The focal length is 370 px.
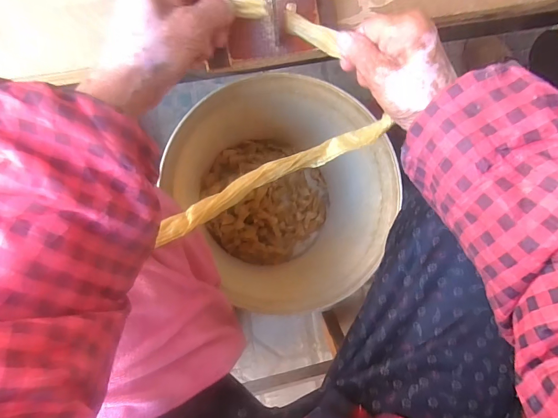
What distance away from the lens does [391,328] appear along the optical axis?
12.93 inches

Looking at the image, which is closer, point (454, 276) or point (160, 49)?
point (160, 49)

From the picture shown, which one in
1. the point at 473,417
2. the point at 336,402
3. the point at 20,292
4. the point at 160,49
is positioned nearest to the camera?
the point at 20,292

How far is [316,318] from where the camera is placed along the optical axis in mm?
801

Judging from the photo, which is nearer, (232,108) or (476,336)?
(476,336)

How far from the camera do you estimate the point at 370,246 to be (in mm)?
502

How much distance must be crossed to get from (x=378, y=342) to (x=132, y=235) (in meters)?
0.233

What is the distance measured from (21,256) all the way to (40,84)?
9.1cm

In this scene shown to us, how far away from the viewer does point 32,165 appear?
18.8cm

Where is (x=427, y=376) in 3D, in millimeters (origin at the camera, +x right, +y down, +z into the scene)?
(127, 143, 312)

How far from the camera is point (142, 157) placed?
0.226 meters

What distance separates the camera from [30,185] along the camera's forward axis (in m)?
0.188

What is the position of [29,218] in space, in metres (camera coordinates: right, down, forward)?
(-0.131, 0.005, 0.192)

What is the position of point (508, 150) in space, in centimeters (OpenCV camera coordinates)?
(14.2, -3.6, 22.5)

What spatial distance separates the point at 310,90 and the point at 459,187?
0.294 m

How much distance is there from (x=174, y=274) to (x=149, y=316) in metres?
0.043

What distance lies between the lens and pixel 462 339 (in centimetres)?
30.3

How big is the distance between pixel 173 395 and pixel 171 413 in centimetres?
1.4

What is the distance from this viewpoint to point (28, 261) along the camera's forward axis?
18.6cm

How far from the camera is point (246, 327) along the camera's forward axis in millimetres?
787

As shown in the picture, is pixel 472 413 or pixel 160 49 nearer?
pixel 160 49

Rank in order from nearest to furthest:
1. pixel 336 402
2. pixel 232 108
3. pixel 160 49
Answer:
pixel 160 49
pixel 336 402
pixel 232 108

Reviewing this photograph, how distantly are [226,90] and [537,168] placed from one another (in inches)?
13.76
